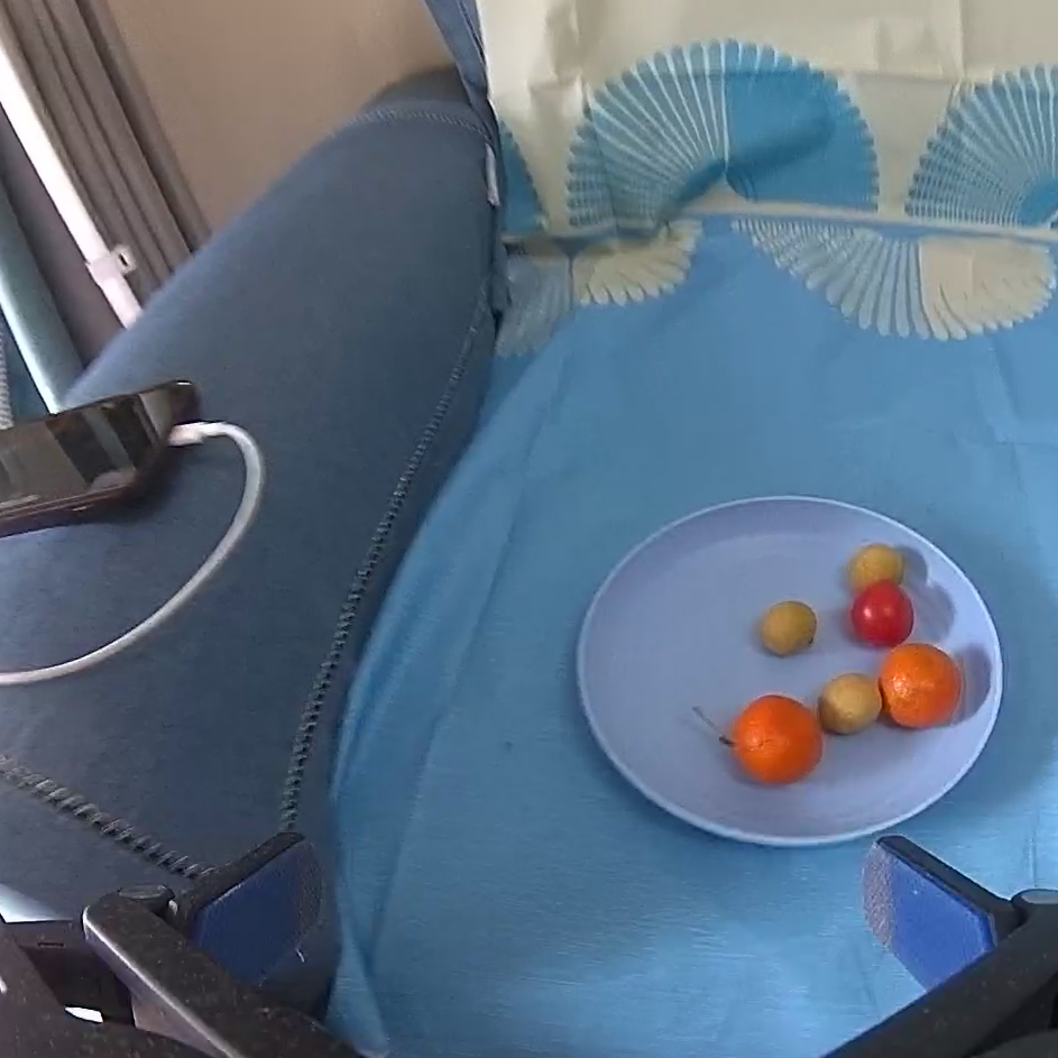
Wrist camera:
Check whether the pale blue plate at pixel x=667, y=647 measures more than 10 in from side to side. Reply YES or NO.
NO
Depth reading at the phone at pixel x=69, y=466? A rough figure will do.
Roughly 13 in
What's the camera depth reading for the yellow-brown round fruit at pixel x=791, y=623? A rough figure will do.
Roughly 15 in
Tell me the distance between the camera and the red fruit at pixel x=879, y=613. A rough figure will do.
Roughly 15 in
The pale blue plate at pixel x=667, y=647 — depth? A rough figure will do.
Roughly 16 in
